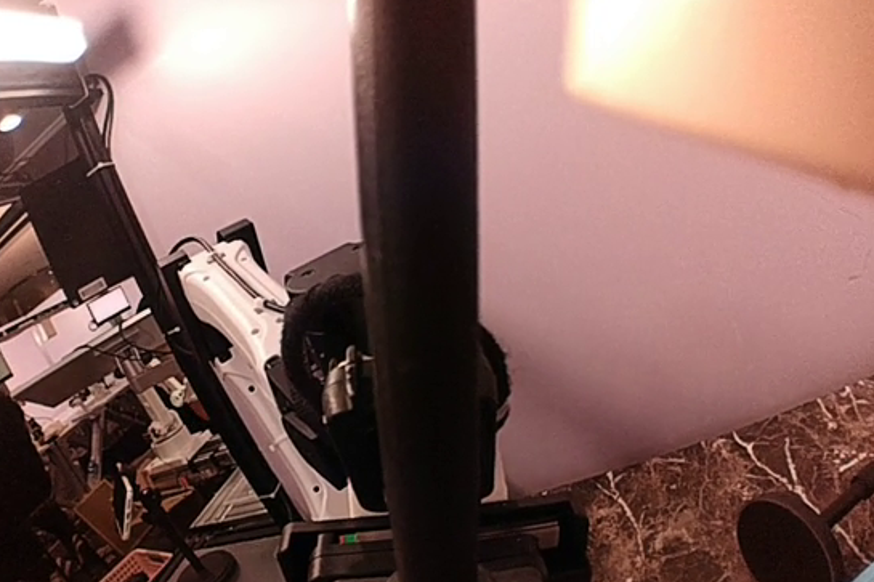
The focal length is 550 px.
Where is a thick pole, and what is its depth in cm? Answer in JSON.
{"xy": [412, 47], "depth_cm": 4.8}
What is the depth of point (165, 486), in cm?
125.6
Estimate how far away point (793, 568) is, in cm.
33.3
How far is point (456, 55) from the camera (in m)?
0.05
